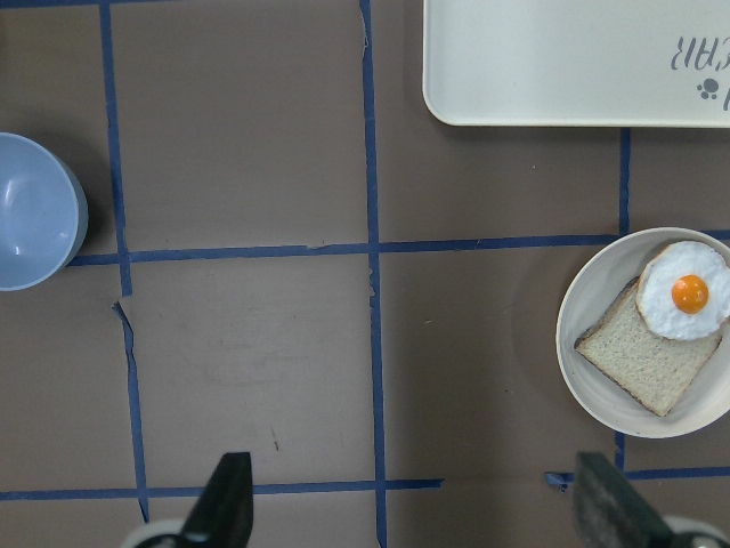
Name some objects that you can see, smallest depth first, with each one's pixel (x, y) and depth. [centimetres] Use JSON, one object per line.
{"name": "fried egg", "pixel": [683, 292], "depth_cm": 48.1}
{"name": "white rectangular tray", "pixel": [595, 63], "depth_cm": 48.9}
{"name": "light blue bowl", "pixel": [43, 207], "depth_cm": 49.9}
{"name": "bread slice", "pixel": [655, 370], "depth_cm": 49.9}
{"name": "white bowl", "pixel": [593, 289], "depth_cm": 50.7}

